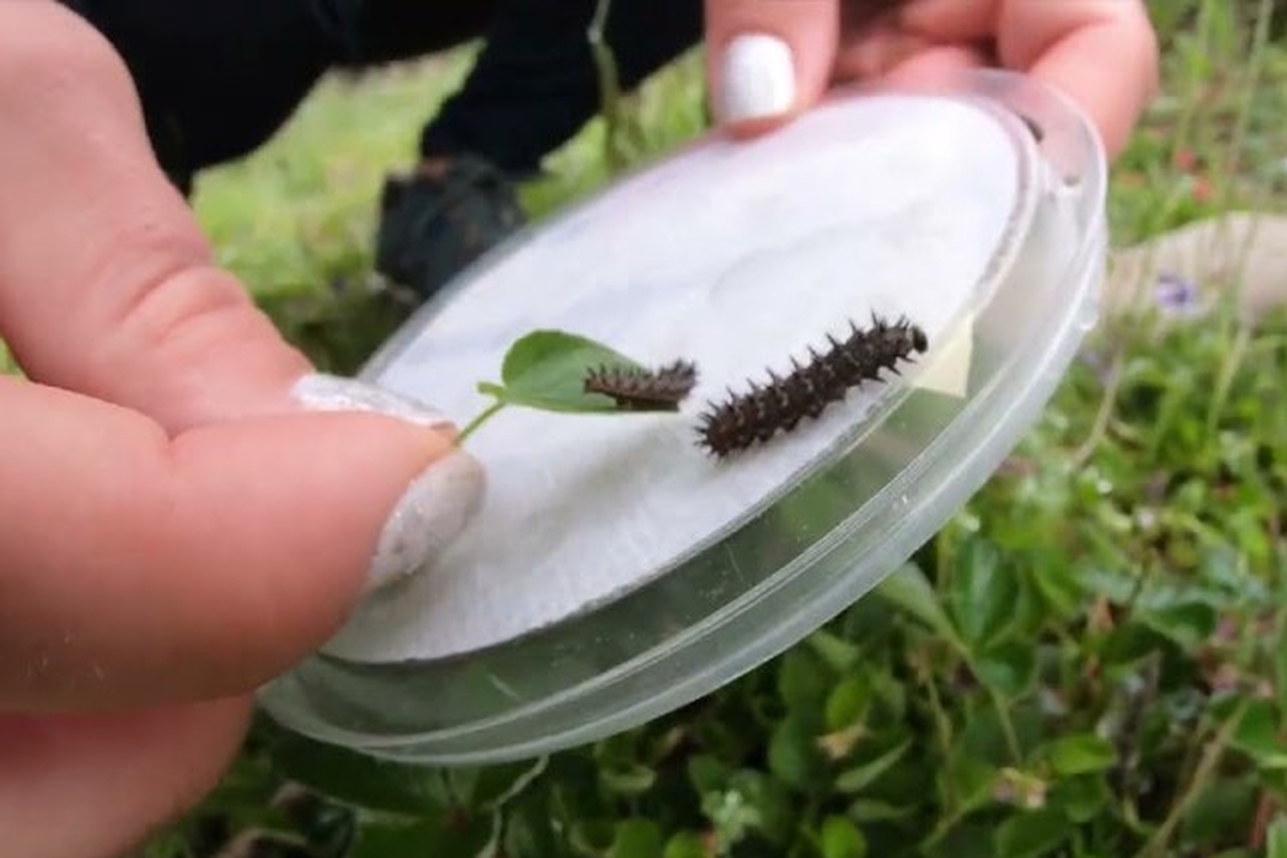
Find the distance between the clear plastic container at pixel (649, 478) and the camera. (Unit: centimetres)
Roughly 22.4 cm
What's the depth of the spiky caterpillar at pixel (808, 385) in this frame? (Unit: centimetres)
Roughly 21.9 cm
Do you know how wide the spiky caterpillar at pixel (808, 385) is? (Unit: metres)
Roughly 0.006 m
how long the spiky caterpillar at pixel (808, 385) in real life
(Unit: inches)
Roughly 0.9 in
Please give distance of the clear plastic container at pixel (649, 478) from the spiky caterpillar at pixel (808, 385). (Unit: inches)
Roughly 0.7 in
